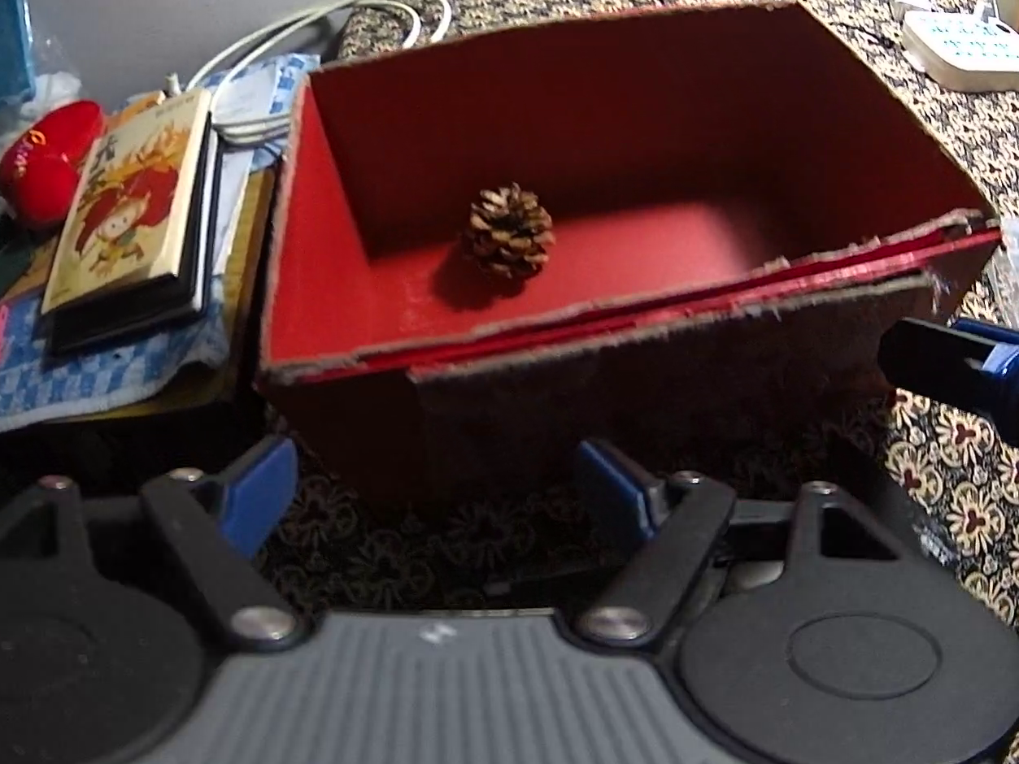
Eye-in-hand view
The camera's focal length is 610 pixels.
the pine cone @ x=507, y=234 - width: 5 centimetres
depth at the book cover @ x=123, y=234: 41 centimetres
